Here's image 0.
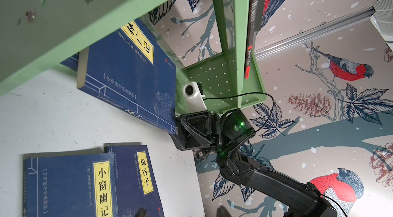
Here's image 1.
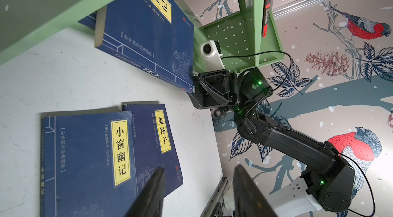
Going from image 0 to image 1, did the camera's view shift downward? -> Yes
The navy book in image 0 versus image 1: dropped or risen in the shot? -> Dropped
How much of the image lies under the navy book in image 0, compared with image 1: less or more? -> Less
